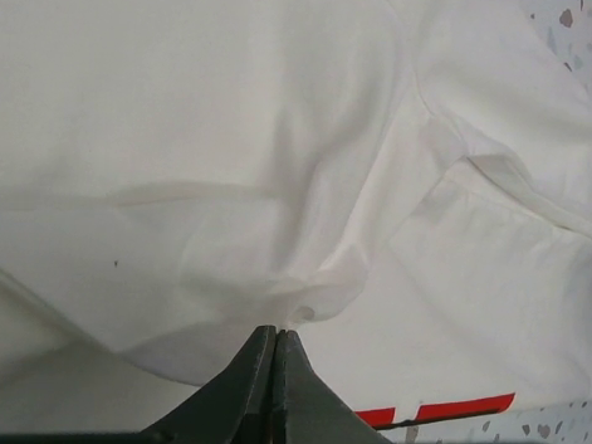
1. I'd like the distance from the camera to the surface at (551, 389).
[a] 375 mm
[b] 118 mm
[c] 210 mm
a
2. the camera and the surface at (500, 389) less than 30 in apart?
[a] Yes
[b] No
a
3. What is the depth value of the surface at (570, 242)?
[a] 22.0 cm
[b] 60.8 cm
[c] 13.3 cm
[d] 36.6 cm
d
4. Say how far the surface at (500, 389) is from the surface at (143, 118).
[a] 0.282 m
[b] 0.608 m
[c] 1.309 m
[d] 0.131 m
a
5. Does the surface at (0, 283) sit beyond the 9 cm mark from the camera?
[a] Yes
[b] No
a
